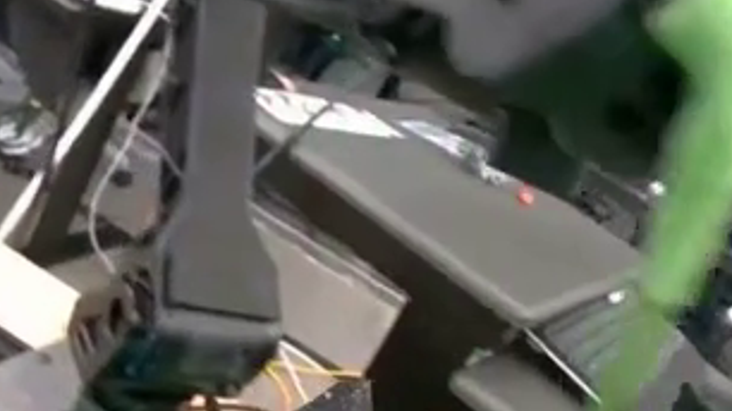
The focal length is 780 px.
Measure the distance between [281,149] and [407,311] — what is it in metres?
0.19

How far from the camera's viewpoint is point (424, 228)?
71.8 cm

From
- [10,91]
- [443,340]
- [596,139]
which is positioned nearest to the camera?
[596,139]

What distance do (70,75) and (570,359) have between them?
189.1 centimetres

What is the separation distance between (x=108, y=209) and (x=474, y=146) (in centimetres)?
156.9

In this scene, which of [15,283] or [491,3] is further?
[15,283]

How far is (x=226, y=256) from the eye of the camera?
40.0 cm

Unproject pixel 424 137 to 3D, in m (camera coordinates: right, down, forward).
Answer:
(0.079, -0.087, 1.019)

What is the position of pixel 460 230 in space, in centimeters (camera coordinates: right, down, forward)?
(9.6, 2.6, 77.1)

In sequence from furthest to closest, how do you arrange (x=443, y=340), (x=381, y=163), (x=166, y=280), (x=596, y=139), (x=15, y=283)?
(x=381, y=163), (x=443, y=340), (x=15, y=283), (x=166, y=280), (x=596, y=139)

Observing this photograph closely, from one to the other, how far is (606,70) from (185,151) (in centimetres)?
30.2

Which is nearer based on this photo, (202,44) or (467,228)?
(202,44)

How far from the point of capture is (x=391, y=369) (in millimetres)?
714

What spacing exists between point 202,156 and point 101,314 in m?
0.10

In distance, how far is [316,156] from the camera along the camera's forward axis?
0.73 m

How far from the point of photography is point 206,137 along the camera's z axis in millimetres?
412

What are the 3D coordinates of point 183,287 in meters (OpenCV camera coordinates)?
(-0.087, 0.040, 0.383)

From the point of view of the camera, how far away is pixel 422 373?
701 mm

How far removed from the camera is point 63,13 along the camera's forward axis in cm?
167.1

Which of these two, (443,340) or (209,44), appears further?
(443,340)

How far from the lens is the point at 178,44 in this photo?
1.469 feet

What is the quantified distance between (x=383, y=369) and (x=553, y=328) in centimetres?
19.3

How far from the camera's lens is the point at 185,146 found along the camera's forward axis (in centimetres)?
40.9
